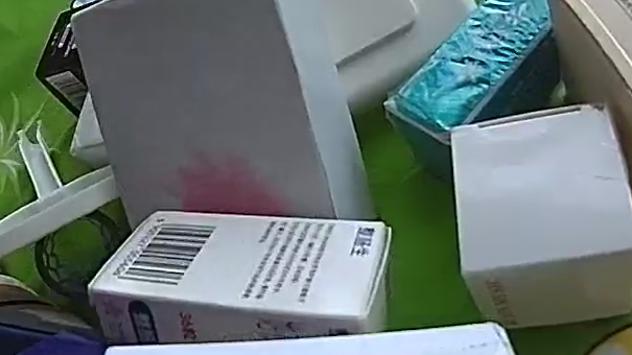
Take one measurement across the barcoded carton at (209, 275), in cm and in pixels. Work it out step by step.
Actual span ~ 7.1 cm
Opposite edges: (94, 279), (386, 270)
Span in the image = sqrt((386 - 94)**2 + (279 - 270)**2) = 292 px
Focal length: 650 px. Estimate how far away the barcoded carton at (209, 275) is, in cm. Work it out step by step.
Depth = focal length * actual span / span in the image = 650 * 7.1 / 292 = 15.8 cm
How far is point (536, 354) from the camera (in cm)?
16.1
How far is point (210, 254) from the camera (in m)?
0.157
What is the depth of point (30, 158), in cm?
23.0
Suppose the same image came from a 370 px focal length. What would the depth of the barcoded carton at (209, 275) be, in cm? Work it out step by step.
Depth = focal length * actual span / span in the image = 370 * 7.1 / 292 = 9.0 cm
